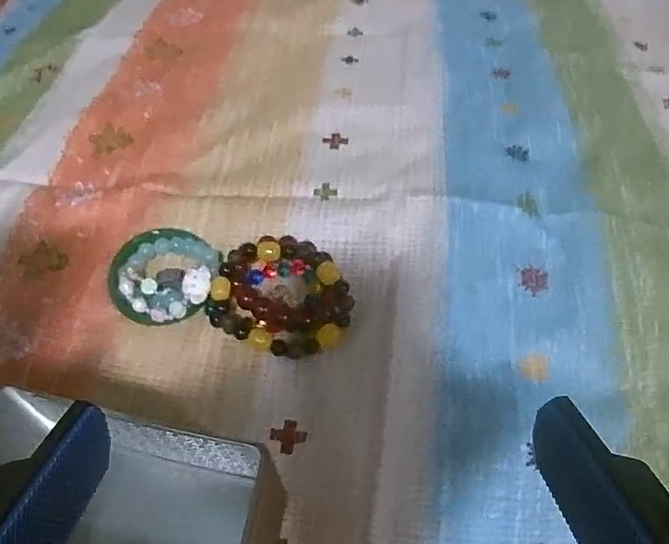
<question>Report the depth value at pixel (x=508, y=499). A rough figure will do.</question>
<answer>Maybe 25 centimetres.</answer>
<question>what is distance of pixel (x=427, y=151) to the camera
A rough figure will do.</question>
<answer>It's 39 centimetres away.</answer>
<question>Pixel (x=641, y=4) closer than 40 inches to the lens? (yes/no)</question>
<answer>yes</answer>
